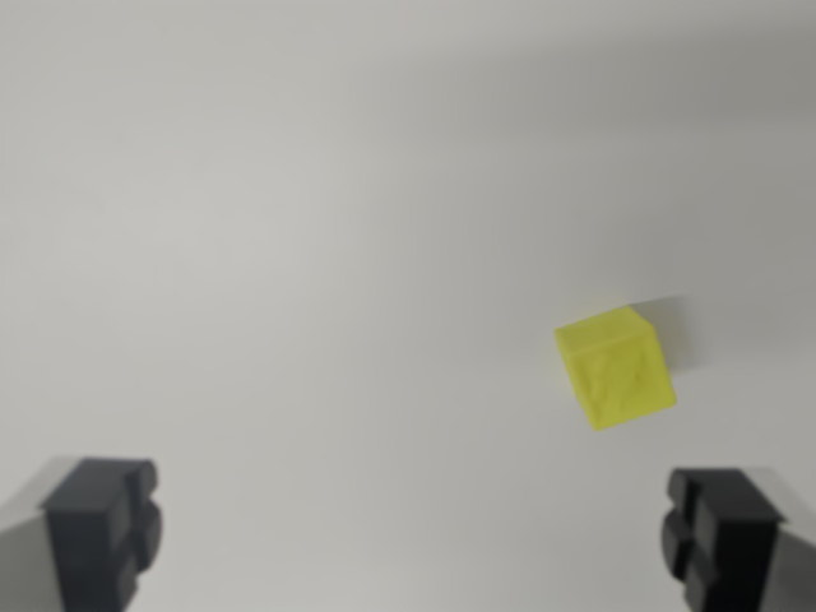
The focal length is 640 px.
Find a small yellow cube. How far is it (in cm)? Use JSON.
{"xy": [610, 349], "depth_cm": 39.9}
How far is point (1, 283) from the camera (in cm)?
45.3
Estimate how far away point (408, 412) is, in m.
0.47
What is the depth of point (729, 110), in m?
0.41
